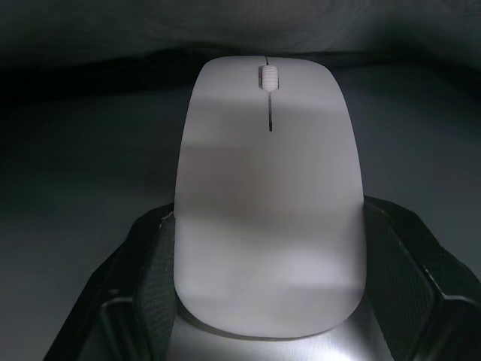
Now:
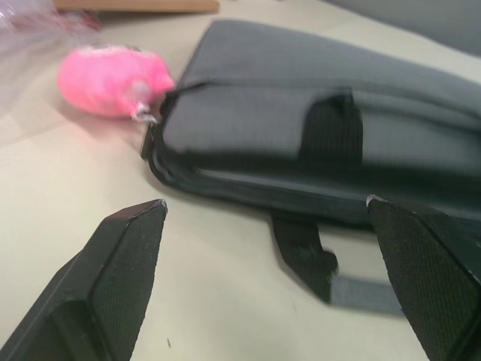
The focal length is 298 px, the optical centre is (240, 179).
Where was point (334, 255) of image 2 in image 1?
out of view
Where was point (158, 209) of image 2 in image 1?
on the gripper
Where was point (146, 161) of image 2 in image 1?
out of view
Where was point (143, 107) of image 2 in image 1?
out of view
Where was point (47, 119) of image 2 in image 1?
out of view
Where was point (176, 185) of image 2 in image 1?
out of view
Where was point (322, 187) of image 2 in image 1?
out of view
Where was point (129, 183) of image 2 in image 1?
out of view
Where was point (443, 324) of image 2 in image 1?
on the gripper
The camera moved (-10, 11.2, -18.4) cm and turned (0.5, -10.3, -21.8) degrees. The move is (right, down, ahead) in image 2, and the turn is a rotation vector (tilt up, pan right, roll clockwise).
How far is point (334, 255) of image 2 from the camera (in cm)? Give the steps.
Same point in image 1: out of view, so can't triangulate
Estimated depth: about 18.4 cm
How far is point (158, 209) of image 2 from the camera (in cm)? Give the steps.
Same point in image 1: it moves with the camera, so can't triangulate
Estimated depth: about 9.3 cm
